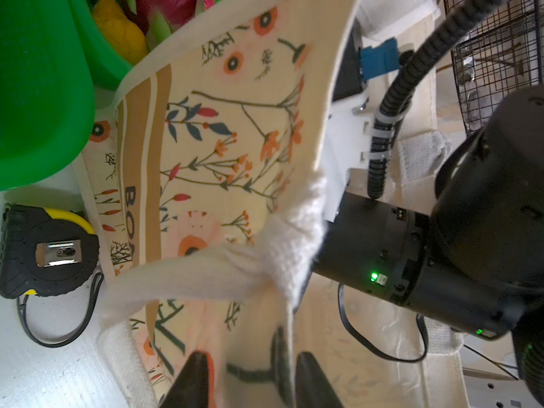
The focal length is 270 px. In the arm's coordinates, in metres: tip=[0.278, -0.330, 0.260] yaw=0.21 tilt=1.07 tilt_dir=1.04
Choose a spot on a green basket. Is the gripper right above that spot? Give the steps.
Green basket: pixel (16, 55)
Going straight down, the gripper lands at: (35, 320)
Gap right in the image ≈ -0.056 m
Gap up in the image ≈ 0.186 m
Image right, in the arm's axes = (cos(yaw), sin(yaw)) = (cos(0.21), sin(0.21)) = (0.978, 0.208)
Image up, in the arm's axes = (-sin(yaw), cos(yaw)) = (-0.208, 0.978)
Move = gap right × image right + gap up × image up = -0.056 × (0.978, 0.208) + 0.186 × (-0.208, 0.978) = (-0.093, 0.170) m
New position = tip + move = (0.278, -0.330) + (-0.093, 0.170) = (0.185, -0.160) m
Length of the move = √((-0.093)² + 0.170²) = 0.194 m
Lined up (within 0.02 m)? 0.194 ≥ 0.02, so no
